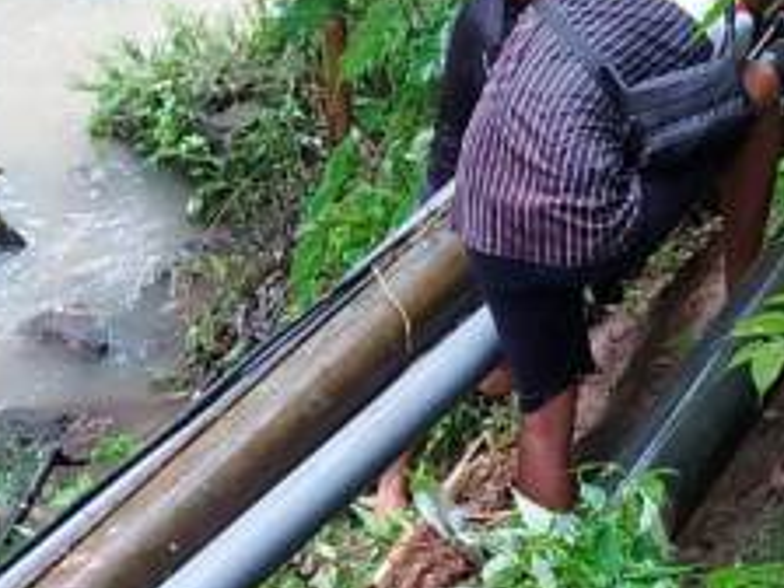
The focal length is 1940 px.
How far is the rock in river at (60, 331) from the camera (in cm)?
753.9
